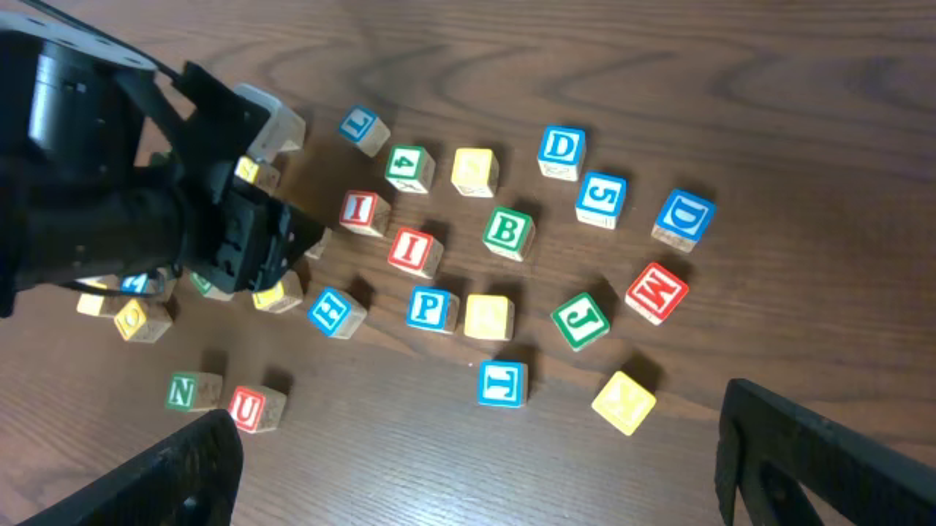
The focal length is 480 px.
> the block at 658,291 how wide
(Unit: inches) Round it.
Approximately 1 in
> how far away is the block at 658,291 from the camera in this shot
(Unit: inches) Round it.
Approximately 12 in
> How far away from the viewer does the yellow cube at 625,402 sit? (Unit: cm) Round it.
Approximately 31 cm
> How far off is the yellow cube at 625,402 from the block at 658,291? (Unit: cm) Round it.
Approximately 8 cm
